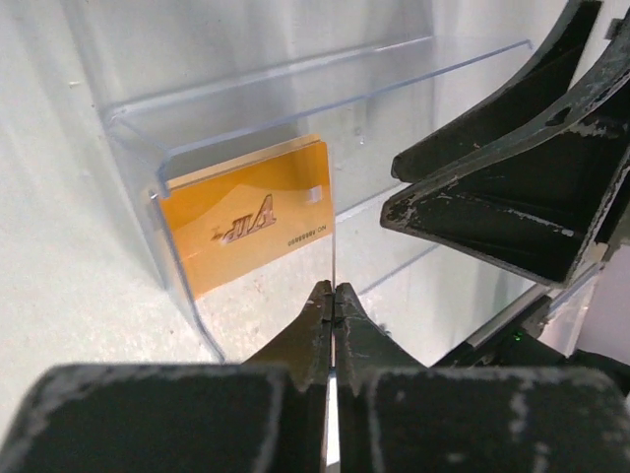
What distance is the spot at (x=440, y=192) from the camera at? Use a full sentence. Relative to the camera, the spot at (x=440, y=192) sits at a depth of 17.0cm.
Looking at this photo, what's the depth of the spot at (x=283, y=275)? Use a full sentence. The spot at (x=283, y=275) sits 25.0cm from the camera.
From this vantage point, how far off is the spot at (x=188, y=318)? Use a full sentence. The spot at (x=188, y=318) is at a depth of 22.1cm.
Checking: how far is the spot at (x=611, y=453) from the spot at (x=71, y=246)? Use a full sentence. A string stretched from the spot at (x=611, y=453) to the spot at (x=71, y=246) would measure 18.8cm.
Determine whether the spot at (x=71, y=246) is located at a distance greater than 40cm from the camera. no
